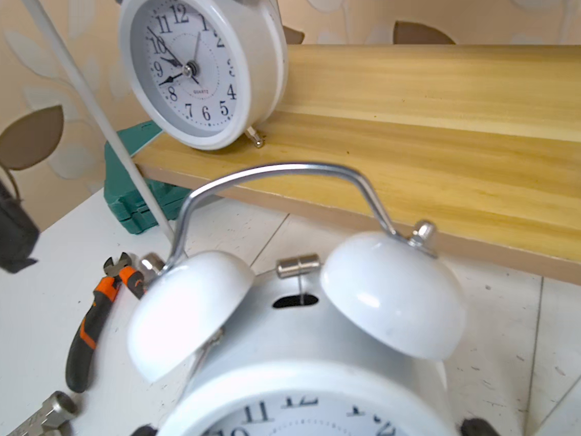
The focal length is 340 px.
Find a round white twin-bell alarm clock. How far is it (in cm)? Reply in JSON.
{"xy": [202, 41], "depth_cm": 17.5}
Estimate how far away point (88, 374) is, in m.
0.316
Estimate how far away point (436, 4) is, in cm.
42.1
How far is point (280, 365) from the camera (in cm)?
6.6
